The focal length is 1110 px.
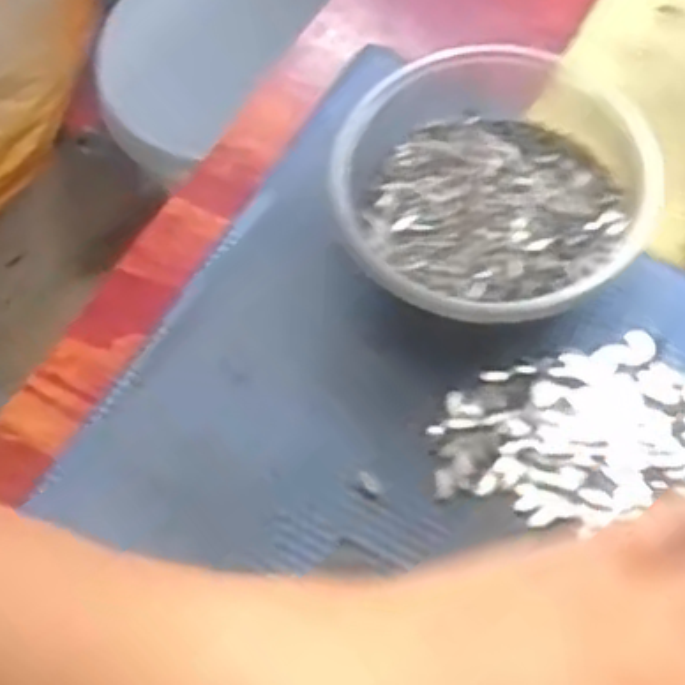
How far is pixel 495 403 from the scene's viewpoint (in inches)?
15.67

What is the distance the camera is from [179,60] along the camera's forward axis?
1115mm

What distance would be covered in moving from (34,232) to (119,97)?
17.0 cm

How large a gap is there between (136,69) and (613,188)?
78.8cm

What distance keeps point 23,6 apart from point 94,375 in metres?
0.66

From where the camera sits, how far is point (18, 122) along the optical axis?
3.381 ft

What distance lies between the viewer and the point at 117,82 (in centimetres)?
109.0

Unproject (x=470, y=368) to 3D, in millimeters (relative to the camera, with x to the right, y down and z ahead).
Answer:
(46, 9, 401)

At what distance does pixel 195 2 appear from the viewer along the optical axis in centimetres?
108.9

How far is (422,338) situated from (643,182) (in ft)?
0.32

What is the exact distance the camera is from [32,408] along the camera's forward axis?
1.426ft

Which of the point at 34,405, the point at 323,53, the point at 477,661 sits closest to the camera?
the point at 477,661

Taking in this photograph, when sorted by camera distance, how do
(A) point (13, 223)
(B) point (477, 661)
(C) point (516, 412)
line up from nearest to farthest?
(B) point (477, 661)
(C) point (516, 412)
(A) point (13, 223)

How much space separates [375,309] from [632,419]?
100 mm

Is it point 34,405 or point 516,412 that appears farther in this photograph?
point 34,405

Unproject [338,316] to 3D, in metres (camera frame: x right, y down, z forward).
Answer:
(-0.001, -0.010, 0.414)

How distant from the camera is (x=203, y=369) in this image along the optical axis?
420mm

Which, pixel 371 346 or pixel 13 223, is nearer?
pixel 371 346

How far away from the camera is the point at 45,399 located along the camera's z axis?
1.419 ft

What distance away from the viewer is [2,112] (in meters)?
1.02

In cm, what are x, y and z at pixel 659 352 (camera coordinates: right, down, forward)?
(11.5, 0.3, 40.0)

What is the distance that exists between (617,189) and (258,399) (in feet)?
0.50
